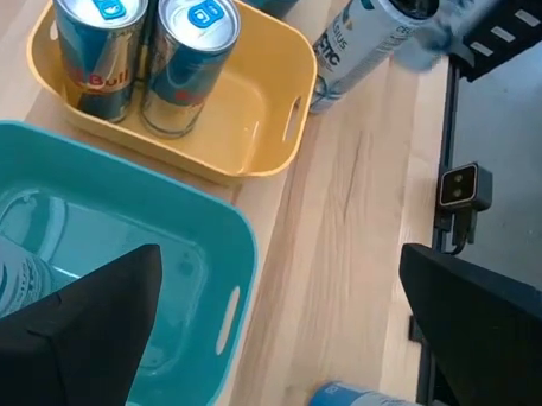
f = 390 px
how much sideways and how much vertical for the gripper to target the soda can at column 101, row 4
Options: 9.2 cm to the right, 8.4 cm down | 9.2 cm to the left, 8.4 cm down | 9.2 cm to the right, 8.4 cm up | 9.2 cm to the left, 8.4 cm up
9.2 cm to the left, 8.4 cm up
How far apart are the fingertips and the teal tray at column 80, row 204?
Options: 24.5 cm | 41.6 cm
24.5 cm
Along the approach direction, how far must the gripper still advance to reach the soda can at column 101, row 4?
Options: 42.4 cm | 24.5 cm | 73.4 cm | 14.2 cm
14.2 cm
